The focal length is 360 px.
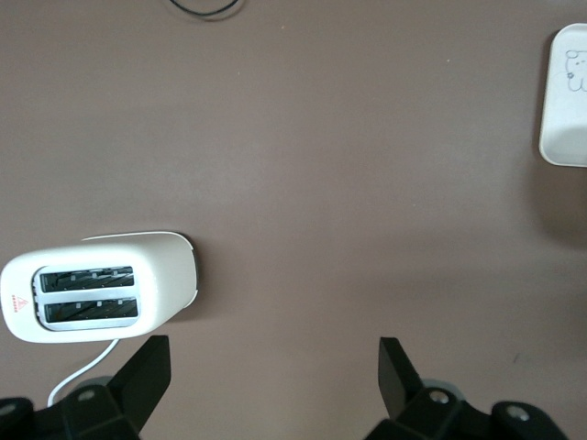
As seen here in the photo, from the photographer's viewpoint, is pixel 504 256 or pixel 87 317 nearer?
pixel 87 317

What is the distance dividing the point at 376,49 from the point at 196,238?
434 millimetres

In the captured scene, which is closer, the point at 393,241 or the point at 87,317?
the point at 87,317

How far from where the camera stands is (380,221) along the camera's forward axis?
0.594 meters

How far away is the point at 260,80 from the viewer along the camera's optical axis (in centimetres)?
58.8

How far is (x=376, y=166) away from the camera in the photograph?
1.931ft

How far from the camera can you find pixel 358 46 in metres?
0.578

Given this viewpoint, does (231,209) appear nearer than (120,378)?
No

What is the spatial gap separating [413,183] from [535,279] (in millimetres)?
259

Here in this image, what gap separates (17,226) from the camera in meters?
0.622

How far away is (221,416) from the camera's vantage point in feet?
2.058

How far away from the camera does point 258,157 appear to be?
59.6cm

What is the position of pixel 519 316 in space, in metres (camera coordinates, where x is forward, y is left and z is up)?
(0.593, -0.376, -0.156)

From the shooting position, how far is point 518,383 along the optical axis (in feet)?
1.970

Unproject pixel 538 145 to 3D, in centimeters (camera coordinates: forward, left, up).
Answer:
(57.5, -39.6, 12.9)

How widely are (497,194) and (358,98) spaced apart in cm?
27.9

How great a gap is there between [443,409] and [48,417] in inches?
4.46

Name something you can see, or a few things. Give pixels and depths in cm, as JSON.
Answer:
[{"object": "cream toaster", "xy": [96, 297], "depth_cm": 49.2}]
